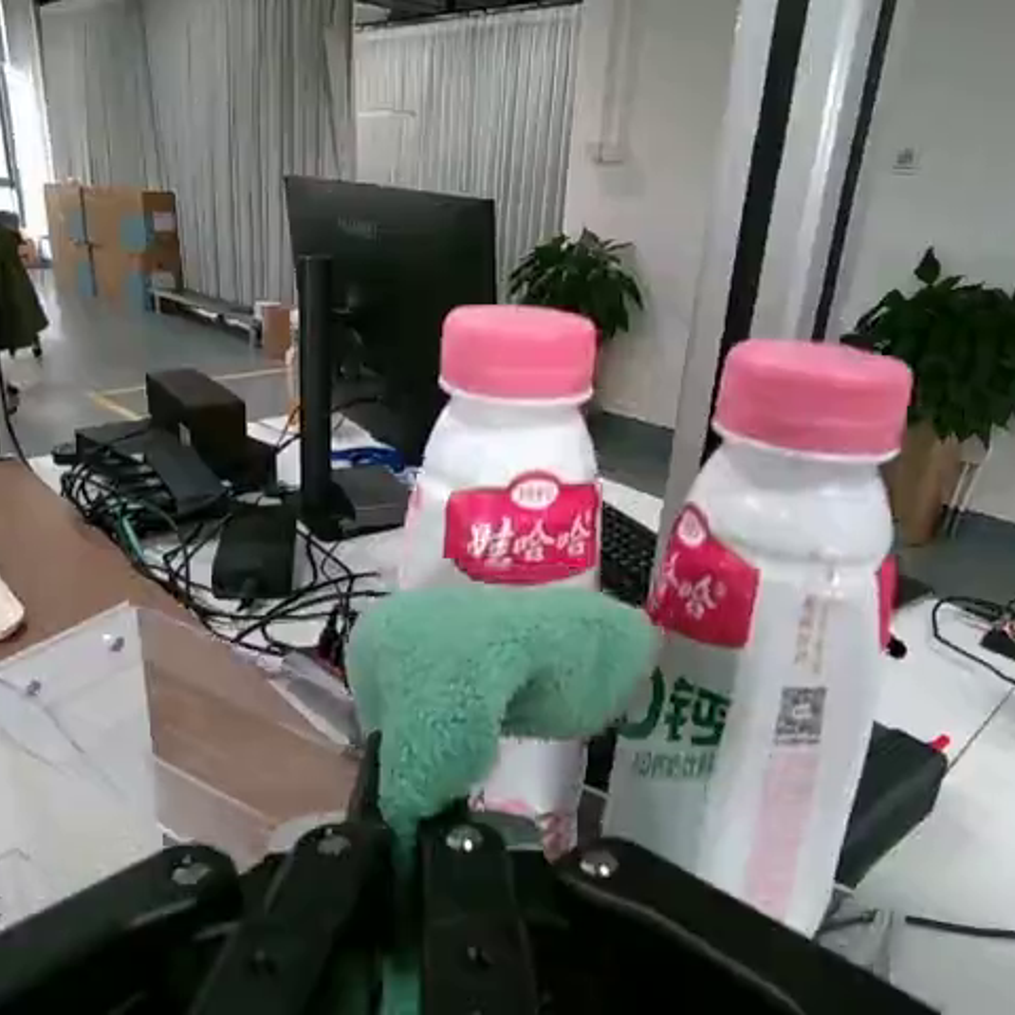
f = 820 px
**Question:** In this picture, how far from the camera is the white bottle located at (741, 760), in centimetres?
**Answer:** 18.9 cm

